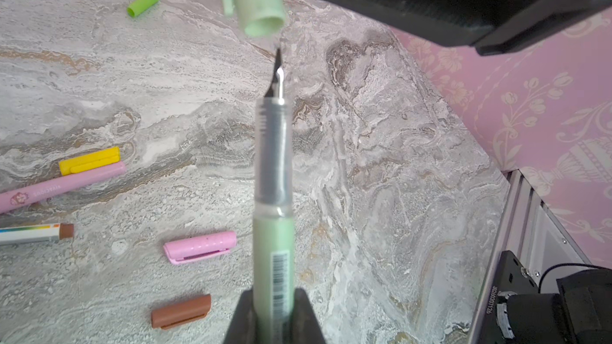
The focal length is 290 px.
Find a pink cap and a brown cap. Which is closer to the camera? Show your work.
Pink cap: pixel (201, 247), depth: about 23.7 cm
Brown cap: pixel (181, 310), depth: about 21.3 cm
Depths: 21.3 < 23.7
Answer: brown cap
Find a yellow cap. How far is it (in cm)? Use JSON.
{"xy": [90, 161], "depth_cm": 22.6}
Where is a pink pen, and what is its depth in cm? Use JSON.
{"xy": [44, 193], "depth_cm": 20.4}
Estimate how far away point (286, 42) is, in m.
0.41
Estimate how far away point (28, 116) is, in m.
0.23
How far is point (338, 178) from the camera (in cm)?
35.1
